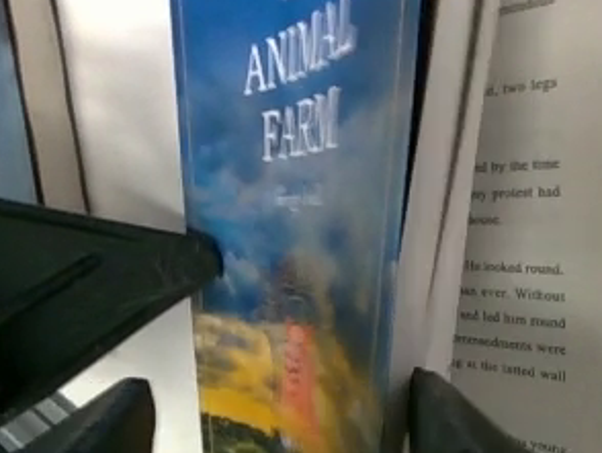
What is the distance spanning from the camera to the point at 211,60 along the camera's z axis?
225 millimetres

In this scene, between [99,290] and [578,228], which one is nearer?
[578,228]

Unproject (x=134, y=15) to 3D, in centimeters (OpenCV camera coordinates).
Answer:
(-5.6, -7.1, 27.8)

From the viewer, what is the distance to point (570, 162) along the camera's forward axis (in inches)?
6.73

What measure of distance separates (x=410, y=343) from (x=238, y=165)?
0.080 m

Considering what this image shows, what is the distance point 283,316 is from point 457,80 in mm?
74

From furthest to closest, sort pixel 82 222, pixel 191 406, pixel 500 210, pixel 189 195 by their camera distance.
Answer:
pixel 191 406, pixel 189 195, pixel 82 222, pixel 500 210

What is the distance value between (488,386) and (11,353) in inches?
4.83

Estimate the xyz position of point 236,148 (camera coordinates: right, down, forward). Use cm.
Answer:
(-1.7, -2.0, 21.9)

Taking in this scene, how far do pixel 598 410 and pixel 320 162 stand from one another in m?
0.081

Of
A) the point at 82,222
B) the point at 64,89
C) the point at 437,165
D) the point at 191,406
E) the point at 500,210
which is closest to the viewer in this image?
the point at 437,165

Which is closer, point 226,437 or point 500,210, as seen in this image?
point 500,210

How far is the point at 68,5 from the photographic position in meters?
0.308

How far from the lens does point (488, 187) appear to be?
0.185 meters

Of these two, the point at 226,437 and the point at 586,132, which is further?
the point at 226,437

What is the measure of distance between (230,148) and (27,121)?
116 mm

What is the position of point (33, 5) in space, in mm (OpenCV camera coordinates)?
(-100, -82, 309)

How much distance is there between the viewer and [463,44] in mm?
159

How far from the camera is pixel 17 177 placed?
0.305 metres

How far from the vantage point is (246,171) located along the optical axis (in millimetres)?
214

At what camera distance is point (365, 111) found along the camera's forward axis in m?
0.167

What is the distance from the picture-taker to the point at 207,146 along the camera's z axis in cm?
23.3
